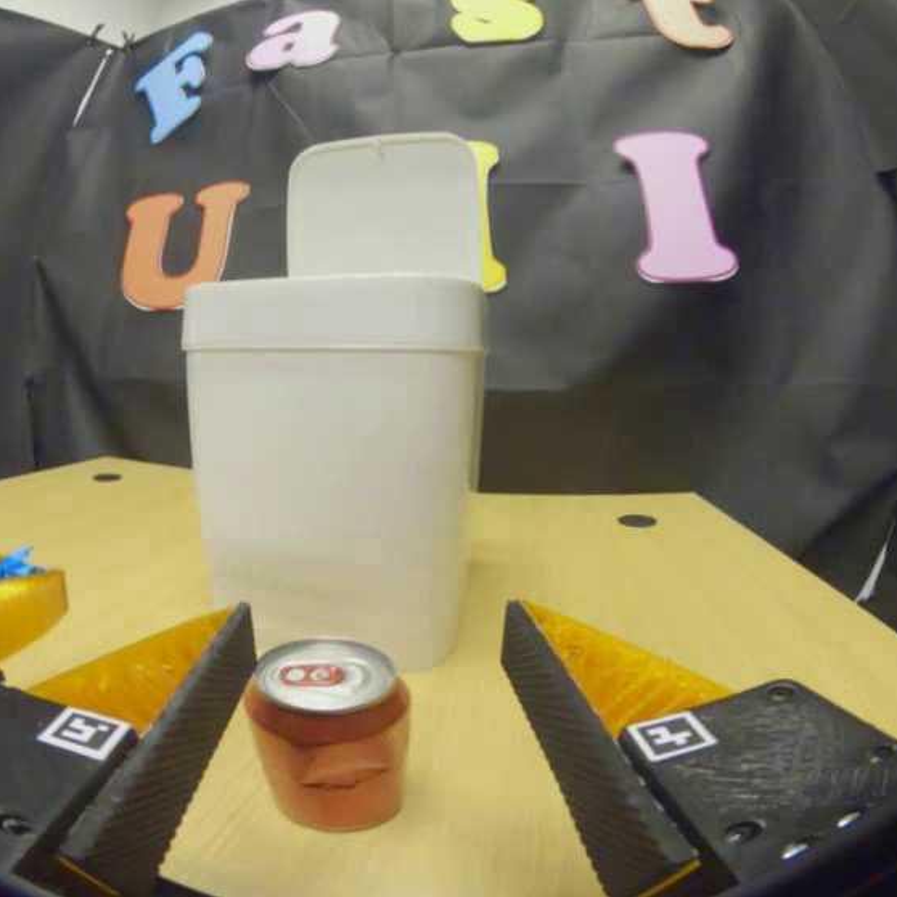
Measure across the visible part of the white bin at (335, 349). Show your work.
True size ≈ 18.3 cm
Opposite edges: (188, 402), (479, 402)
Apparent size = 479 − 188 = 291 px
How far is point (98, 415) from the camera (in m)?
1.03
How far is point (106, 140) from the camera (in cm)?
104.7
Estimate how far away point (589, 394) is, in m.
0.74
